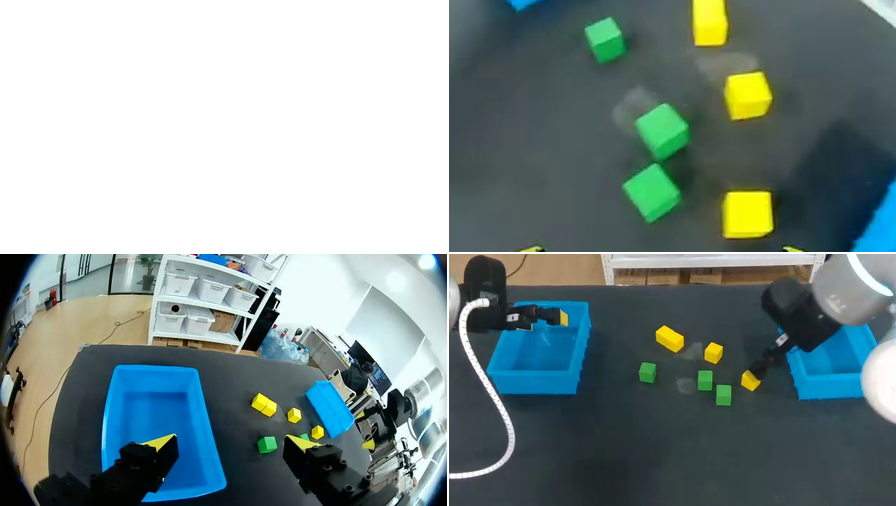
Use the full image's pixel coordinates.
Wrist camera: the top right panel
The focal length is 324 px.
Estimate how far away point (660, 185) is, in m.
0.24
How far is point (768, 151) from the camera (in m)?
0.28
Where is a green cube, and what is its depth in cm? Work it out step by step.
Pixel: (652, 193)
Edges: (635, 205), (671, 179)
Size in the image = sqrt((671 - 635)^2 + (205 - 179)^2) = 44 px
Actual size ≈ 3.3 cm
Distance = focal length * actual size / size in the image = 324 * 3.3 / 44 = 24.3 cm
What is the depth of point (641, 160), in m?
0.28
